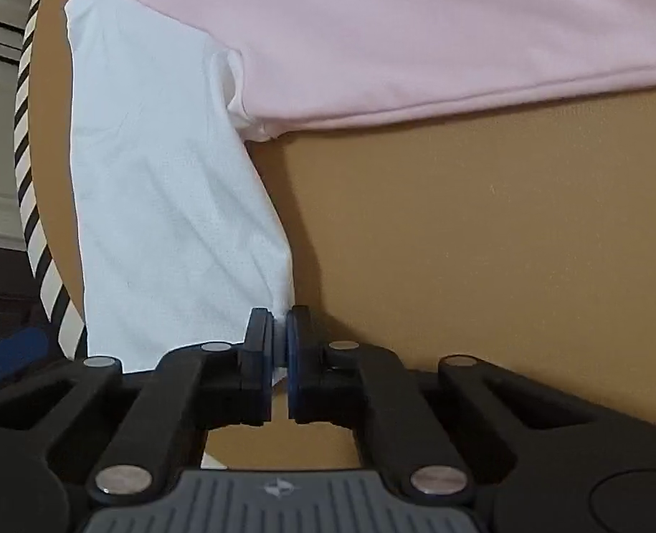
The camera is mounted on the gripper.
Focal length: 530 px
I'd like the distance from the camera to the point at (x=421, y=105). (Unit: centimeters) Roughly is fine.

17 centimeters

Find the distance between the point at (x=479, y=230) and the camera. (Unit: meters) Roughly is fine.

0.15 meters

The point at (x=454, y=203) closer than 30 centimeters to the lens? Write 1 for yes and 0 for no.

1

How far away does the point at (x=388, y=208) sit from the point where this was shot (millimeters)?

171 millimeters

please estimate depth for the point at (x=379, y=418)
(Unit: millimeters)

77 millimeters

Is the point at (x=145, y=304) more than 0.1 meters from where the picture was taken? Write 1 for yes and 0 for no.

1

